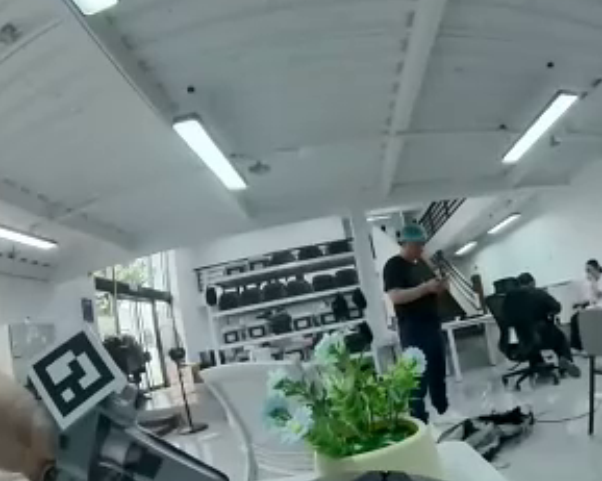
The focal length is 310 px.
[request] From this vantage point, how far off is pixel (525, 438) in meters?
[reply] roughly 1.32 meters
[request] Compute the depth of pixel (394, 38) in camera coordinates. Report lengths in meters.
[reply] roughly 2.21 meters
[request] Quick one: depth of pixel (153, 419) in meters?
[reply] roughly 4.13 meters
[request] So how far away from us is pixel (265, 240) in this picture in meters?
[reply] roughly 5.15 meters
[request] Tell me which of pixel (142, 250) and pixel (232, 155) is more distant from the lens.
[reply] pixel (142, 250)
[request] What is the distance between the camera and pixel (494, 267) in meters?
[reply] roughly 4.76 meters
